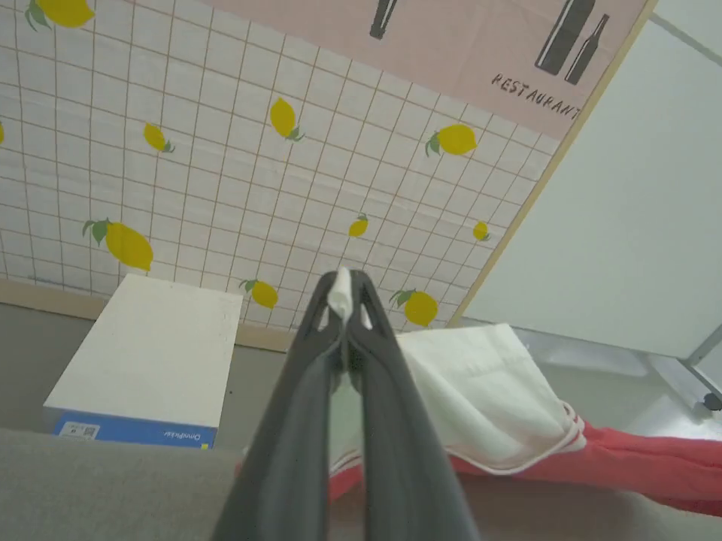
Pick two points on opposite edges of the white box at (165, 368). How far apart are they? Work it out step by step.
Actual size: about 22.7 cm
Endpoints: (76, 351), (227, 381)
Size in the image = sqrt((227 - 76)^2 + (381 - 351)^2) = 154 px
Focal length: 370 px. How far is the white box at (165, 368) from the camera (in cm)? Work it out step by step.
Depth = focal length * actual size / size in the image = 370 * 22.7 / 154 = 54.5 cm
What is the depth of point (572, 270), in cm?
102.3
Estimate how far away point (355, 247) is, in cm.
70.9
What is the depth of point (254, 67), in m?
0.526
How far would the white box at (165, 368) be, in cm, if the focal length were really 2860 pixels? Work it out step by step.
Depth = focal length * actual size / size in the image = 2860 * 22.7 / 154 = 421.6 cm
